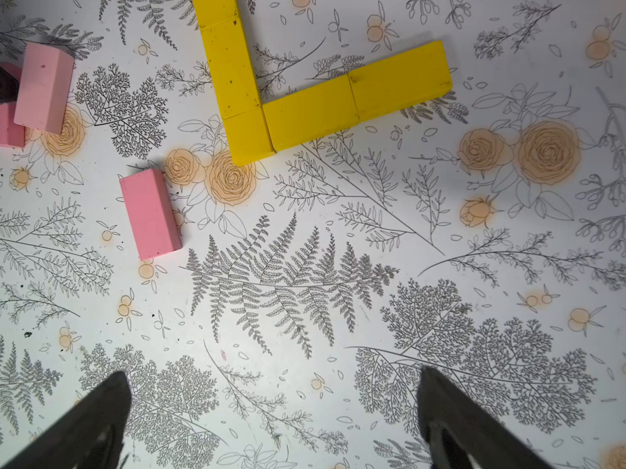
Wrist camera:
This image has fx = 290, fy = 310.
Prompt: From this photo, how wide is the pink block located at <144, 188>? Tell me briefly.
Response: About 3.3 centimetres, judging by the image.

